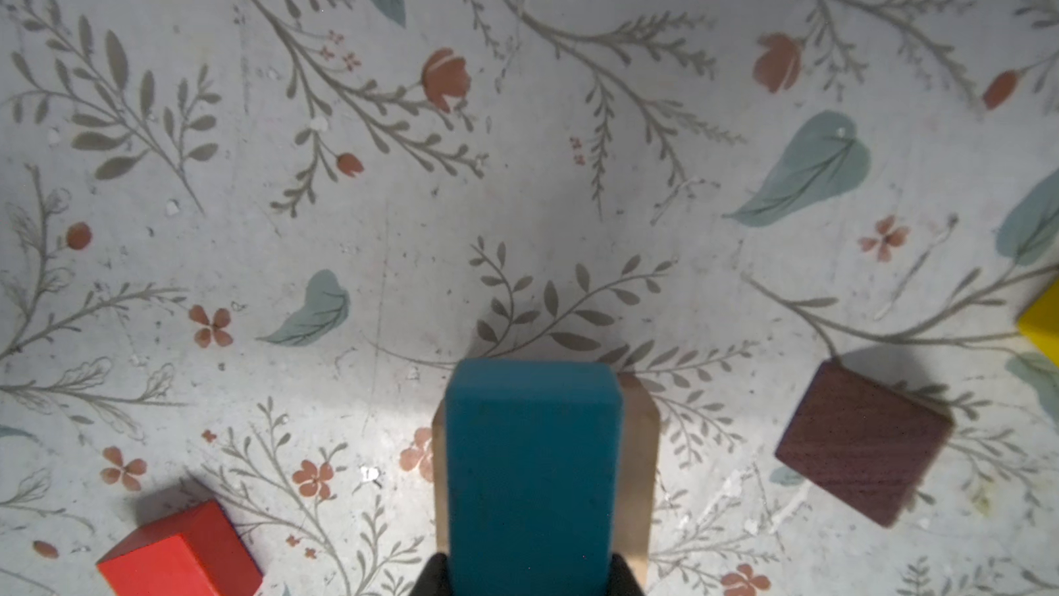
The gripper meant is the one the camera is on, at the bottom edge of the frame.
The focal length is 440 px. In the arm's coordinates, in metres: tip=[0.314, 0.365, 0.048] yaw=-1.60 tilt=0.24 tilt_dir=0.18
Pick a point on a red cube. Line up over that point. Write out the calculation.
Red cube: pixel (180, 573)
Where the gripper would land: (524, 580)
Offset right in the picture ≈ -0.097 m
Offset up in the picture ≈ -0.021 m
Picture right, in the arm's axes = (cos(yaw), sin(yaw)) = (cos(-1.60), sin(-1.60)) = (-0.029, -1.000)
Picture up, in the arm's axes = (-sin(yaw), cos(yaw)) = (1.000, -0.029)
Move = offset right × picture right + offset up × picture up = -0.097 × (-0.029, -1.000) + (-0.021) × (1.000, -0.029) = (-0.018, 0.098) m
Goal = tip + move = (0.314, 0.365) + (-0.018, 0.098) = (0.296, 0.463) m
Length of the move = √((-0.018)² + 0.098²) = 0.100 m
Lined up before the move (within 0.02 m)? 0.100 ≥ 0.02, so no
